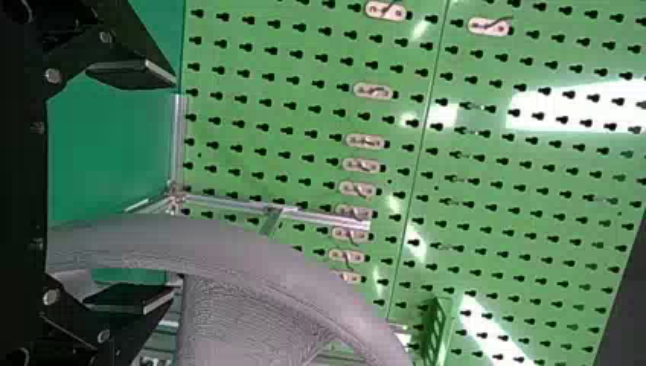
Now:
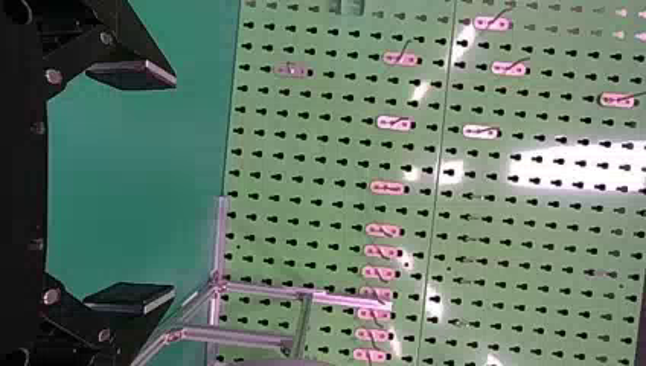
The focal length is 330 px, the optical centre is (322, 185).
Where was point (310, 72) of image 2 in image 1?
out of view
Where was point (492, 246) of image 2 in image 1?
[487, 166]
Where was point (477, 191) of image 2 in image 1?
[477, 100]
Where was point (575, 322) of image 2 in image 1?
[564, 249]
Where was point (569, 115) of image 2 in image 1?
[598, 9]
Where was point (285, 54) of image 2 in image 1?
out of view
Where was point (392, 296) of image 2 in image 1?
[371, 216]
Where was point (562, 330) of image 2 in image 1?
[550, 257]
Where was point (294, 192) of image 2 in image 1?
[264, 93]
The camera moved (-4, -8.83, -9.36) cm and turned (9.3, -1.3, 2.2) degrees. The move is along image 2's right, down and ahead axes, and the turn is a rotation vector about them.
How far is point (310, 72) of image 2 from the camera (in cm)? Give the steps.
Same point in image 1: out of view, so can't triangulate
Depth ~ 78.6 cm
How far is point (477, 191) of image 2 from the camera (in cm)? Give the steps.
Same point in image 1: (477, 100)
Lens distortion: small
Corrected for the turn = (477, 100) rotated by (-9.3, 1.3, -2.2) degrees = (479, 149)
Parallax in y = 149 - 191 = -42 px
Pixels from centre = 149 - 185 = -36 px
Depth = (focal length * move down - pixels from centre * move ahead) / parallax = (330 * (-8.83) - (-36) * (-9.36)) / (-42) = (-2913.9 - 336.96) / (-42) = -3250.86 / (-42) = 77.4 cm
